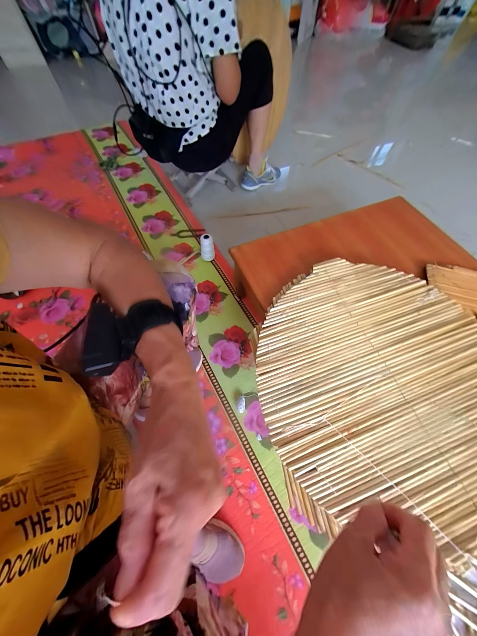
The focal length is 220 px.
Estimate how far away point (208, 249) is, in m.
0.847
